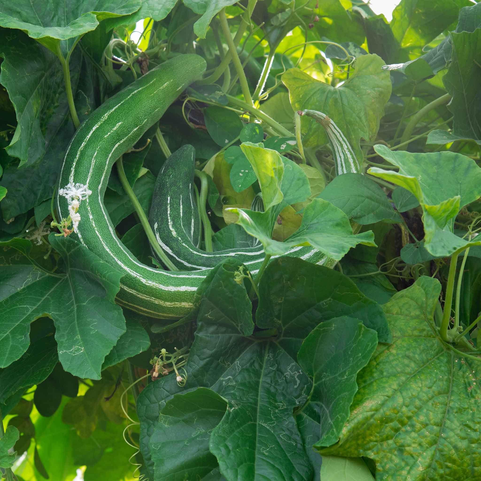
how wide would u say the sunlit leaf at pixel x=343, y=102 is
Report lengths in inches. 5.2 inches
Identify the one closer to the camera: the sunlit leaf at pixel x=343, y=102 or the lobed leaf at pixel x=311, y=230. the lobed leaf
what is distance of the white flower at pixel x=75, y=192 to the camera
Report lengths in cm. 83.2 centimetres
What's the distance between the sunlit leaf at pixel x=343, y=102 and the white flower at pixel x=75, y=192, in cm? 38.1 centimetres
